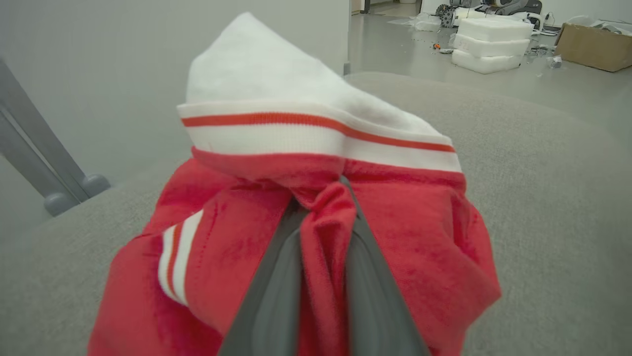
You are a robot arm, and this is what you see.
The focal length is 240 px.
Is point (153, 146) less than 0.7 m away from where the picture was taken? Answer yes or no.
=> Yes.
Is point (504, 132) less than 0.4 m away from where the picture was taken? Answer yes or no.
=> Yes.
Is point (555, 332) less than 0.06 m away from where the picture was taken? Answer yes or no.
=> No.
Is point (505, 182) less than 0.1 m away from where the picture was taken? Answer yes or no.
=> No.
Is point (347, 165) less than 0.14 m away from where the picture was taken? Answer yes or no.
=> Yes.
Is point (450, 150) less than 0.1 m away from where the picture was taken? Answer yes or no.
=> No.
